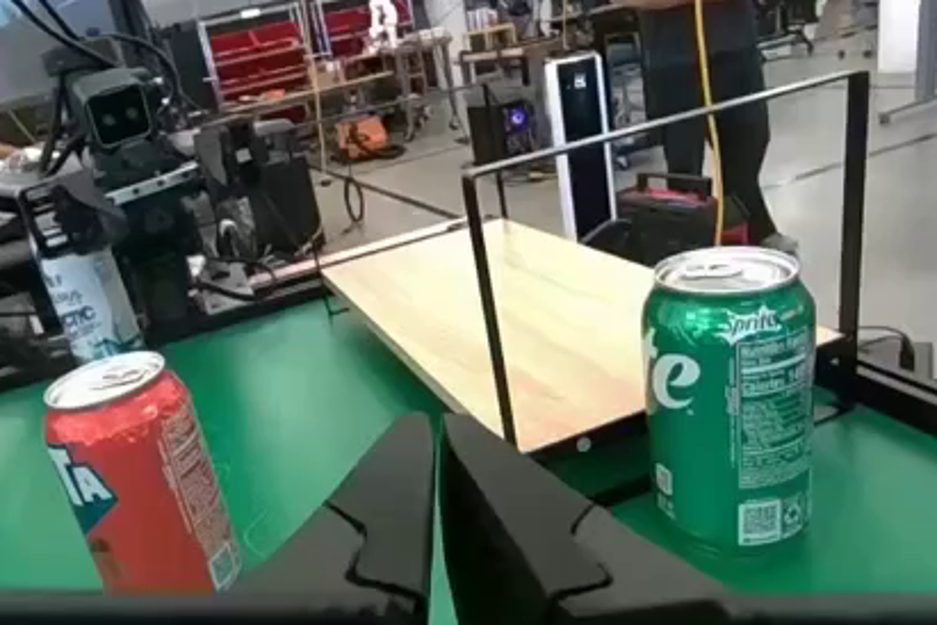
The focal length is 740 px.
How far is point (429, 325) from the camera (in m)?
0.522
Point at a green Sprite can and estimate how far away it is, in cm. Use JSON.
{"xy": [730, 304], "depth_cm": 27.8}
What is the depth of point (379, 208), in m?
4.696
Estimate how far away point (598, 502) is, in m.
0.359
